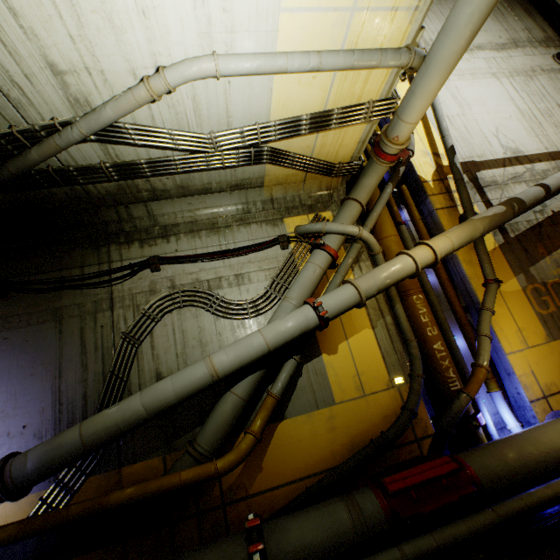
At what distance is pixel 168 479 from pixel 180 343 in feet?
7.84

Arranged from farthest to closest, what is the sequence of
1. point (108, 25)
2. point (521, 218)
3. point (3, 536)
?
point (521, 218) → point (3, 536) → point (108, 25)

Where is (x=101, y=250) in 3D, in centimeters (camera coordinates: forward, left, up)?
(632, 404, 66)

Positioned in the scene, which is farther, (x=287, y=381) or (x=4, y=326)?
(x=4, y=326)

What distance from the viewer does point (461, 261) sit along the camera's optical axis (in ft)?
24.0

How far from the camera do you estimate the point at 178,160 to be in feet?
17.6

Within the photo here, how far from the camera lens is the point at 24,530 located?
3740 mm

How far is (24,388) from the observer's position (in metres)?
5.23

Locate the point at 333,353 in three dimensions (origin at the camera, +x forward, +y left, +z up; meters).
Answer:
(6.11, -1.17, -1.60)

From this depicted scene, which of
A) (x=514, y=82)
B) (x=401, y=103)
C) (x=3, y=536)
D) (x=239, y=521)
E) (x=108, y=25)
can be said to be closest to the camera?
(x=108, y=25)

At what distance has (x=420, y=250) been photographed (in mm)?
5859

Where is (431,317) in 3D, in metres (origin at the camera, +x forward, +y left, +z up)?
(6.43, -3.48, -0.85)

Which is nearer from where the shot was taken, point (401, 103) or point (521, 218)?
point (401, 103)

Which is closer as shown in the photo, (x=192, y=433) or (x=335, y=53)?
(x=335, y=53)

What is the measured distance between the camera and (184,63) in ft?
12.4

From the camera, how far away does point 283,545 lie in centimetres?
388

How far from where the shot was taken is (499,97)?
32.4 feet

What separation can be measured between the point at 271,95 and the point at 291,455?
6498mm

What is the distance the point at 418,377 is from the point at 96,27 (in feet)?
25.0

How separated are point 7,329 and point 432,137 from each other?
1201 cm

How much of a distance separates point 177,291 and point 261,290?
1839 millimetres

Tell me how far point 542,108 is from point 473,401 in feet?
36.4

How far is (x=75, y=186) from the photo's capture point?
18.1 feet
